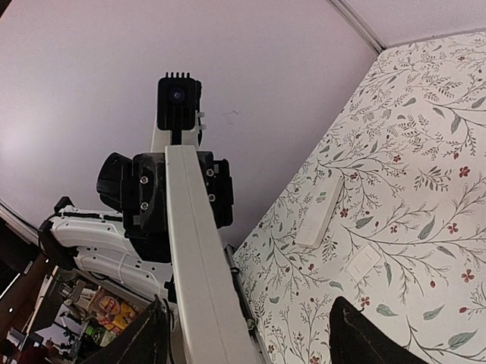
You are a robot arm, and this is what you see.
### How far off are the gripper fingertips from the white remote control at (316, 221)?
The distance from the fingertips to the white remote control at (316, 221) is 360 mm.

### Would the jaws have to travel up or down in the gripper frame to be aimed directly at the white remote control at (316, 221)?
For pointing at the white remote control at (316, 221), the required vertical shift in gripper coordinates is down.

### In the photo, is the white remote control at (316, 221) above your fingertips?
Yes.

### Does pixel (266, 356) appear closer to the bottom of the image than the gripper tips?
Yes.

